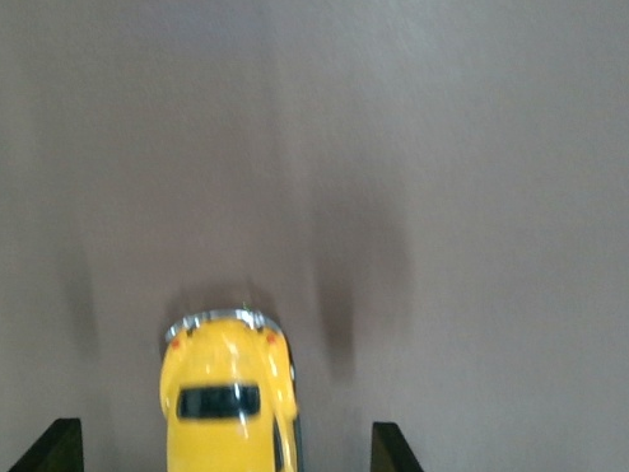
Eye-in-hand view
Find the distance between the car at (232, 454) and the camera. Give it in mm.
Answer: 146
